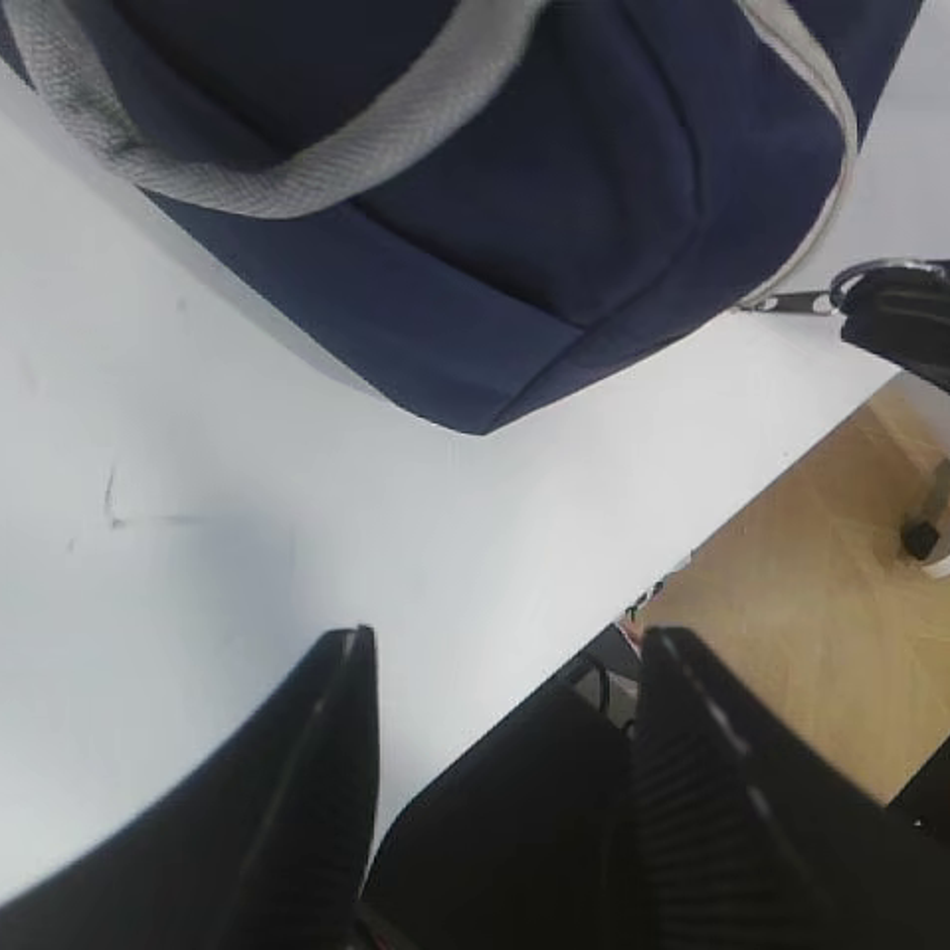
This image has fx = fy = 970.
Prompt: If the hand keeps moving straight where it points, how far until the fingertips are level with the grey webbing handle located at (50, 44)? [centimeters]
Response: about 9.0 cm

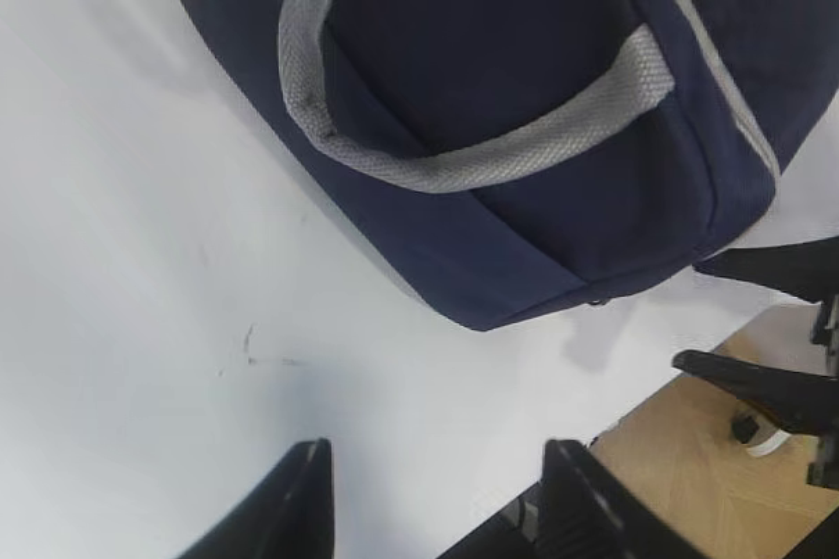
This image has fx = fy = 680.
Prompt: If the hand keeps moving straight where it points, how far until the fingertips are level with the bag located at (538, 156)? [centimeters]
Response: about 12.4 cm

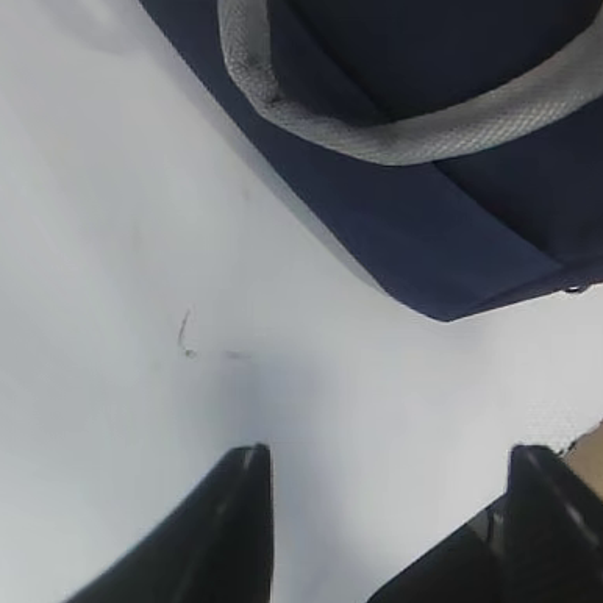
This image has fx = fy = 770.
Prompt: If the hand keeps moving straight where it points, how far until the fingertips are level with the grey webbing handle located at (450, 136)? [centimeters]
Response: about 13.5 cm

